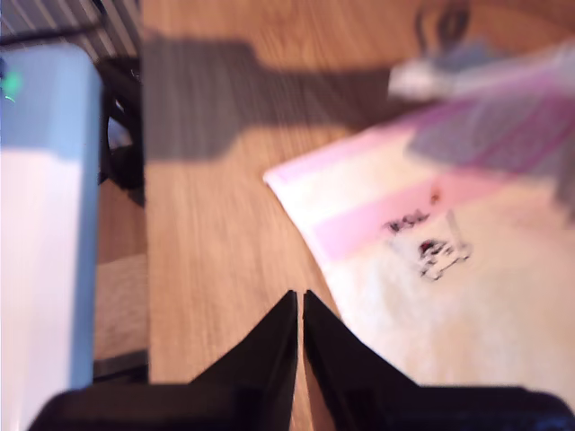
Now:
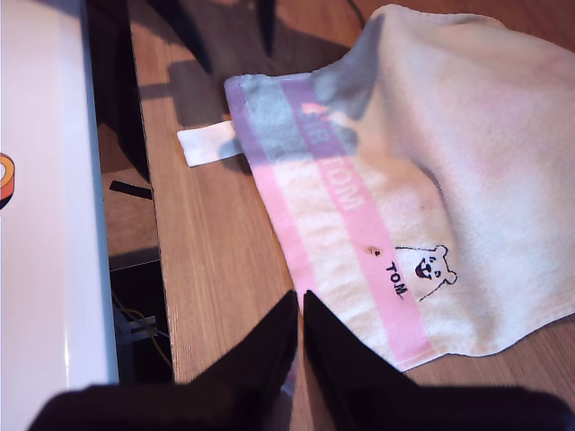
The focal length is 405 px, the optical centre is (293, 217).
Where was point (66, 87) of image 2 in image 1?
[41, 307]
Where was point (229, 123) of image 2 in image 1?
hidden
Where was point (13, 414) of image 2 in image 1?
out of view
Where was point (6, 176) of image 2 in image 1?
out of view
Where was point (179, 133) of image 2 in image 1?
hidden
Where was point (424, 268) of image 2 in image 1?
out of view
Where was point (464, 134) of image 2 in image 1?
out of view
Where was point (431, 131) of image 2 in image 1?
out of view
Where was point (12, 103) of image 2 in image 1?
out of view
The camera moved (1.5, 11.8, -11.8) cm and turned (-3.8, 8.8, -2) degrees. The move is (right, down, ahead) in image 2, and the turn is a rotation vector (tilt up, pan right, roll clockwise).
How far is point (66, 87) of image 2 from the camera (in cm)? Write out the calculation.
In image 1: (41, 307)
Lens distortion: small
Without the rotation = (41, 307) rotated by (3.8, -8.8, 2) degrees = (-54, 277)
Shift in y = 277 - 87 = 190 px
Pixels from centre = 277 - 217 = 60 px
Depth = (focal length * move down - pixels from centre * move ahead) / shift = (405 * 11.8 - 60 * (-11.8)) / 190 = (4779 - (-708)) / 190 = 5487 / 190 = 28.9 cm
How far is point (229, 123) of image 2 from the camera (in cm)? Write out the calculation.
In image 1: hidden, so can't triangulate
Estimated depth ≈ 28.8 cm
